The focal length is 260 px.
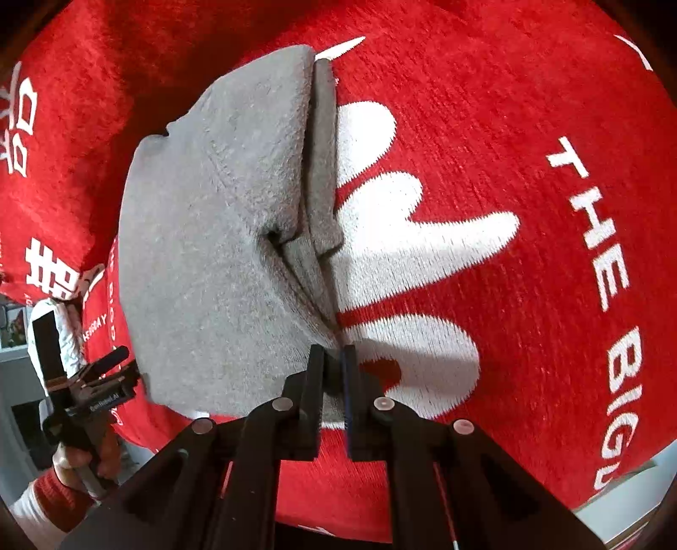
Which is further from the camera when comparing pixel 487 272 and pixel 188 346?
pixel 188 346

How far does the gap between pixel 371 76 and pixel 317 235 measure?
0.121 metres

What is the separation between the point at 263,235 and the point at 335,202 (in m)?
0.042

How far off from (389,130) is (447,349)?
12.2cm

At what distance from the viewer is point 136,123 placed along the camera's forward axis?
18.0 cm

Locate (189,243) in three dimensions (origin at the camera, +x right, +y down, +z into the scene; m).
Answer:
(-0.096, -0.030, 0.156)

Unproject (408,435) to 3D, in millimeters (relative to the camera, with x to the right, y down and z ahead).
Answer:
(21, 41, 62)

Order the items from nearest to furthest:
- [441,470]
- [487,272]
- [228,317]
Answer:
[441,470]
[487,272]
[228,317]

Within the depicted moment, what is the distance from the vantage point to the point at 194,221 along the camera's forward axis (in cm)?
15.4

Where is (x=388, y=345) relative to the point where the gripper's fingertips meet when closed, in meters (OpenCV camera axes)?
(0.027, -0.008, -0.004)

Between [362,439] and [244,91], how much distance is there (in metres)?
0.206

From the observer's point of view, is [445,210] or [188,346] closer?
[445,210]

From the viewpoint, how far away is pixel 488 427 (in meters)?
0.100

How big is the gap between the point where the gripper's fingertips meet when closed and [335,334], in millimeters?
14

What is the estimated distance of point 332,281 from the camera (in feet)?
0.443

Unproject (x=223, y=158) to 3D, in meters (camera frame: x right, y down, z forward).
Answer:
(-0.069, -0.082, 0.141)

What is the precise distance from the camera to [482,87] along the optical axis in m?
0.104

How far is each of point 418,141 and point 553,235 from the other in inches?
3.41

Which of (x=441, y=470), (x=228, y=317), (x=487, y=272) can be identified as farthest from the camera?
(x=228, y=317)

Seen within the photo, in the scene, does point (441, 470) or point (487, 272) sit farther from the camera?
point (487, 272)

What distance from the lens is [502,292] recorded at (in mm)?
102

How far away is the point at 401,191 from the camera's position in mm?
124

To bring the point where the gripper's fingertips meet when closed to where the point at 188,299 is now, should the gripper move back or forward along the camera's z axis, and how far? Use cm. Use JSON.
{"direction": "forward", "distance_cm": 2.9}

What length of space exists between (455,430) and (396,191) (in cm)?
11.1

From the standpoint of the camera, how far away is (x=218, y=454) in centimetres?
6.0

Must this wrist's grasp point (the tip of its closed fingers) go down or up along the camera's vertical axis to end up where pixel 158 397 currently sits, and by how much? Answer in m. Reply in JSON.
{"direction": "down", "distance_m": 0.065}

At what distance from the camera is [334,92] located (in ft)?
0.453
